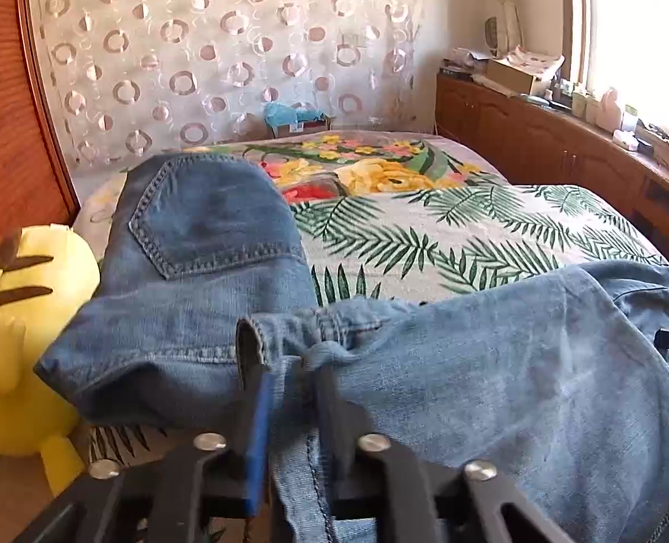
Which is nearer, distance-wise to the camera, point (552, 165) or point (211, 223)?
point (211, 223)

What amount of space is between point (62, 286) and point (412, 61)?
7.028ft

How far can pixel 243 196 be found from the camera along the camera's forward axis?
0.926ft

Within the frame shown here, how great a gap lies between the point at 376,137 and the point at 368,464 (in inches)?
55.98

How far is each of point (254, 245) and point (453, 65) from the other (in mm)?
2238

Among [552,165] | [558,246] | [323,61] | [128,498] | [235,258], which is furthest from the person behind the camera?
[323,61]

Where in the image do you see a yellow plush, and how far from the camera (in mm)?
(1, 341), 249 mm

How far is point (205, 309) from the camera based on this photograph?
0.585ft

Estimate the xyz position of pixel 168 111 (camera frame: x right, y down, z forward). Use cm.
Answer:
(-87.7, -89.9, 161.6)

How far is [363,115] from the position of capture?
1.98 meters

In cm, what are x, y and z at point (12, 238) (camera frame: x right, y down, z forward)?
(-47.8, -6.0, 35.7)

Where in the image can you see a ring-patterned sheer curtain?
[221,43]

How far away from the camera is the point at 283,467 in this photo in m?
0.11

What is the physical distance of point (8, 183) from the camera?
0.55 metres

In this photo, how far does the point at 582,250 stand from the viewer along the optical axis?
332mm

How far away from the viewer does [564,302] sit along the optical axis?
202mm

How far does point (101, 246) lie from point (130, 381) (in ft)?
2.21

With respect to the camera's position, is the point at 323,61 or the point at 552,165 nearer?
the point at 552,165

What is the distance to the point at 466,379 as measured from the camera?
158mm
